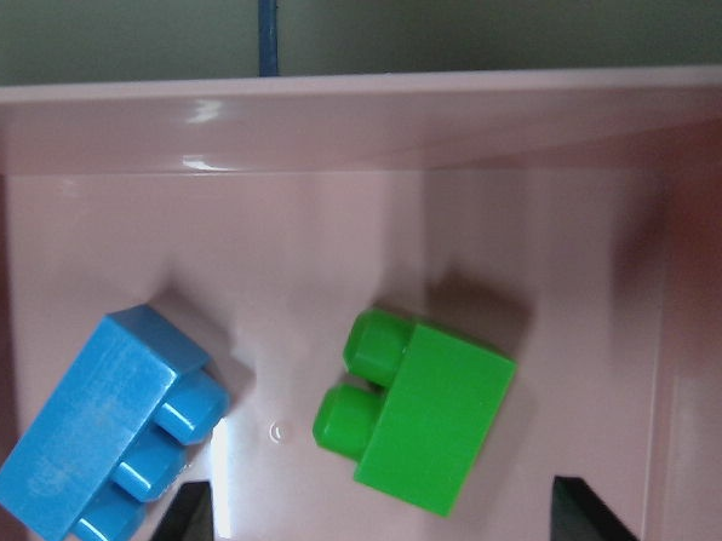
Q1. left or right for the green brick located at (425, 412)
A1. Right.

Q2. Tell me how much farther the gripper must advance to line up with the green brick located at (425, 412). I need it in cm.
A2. About 4.1cm.

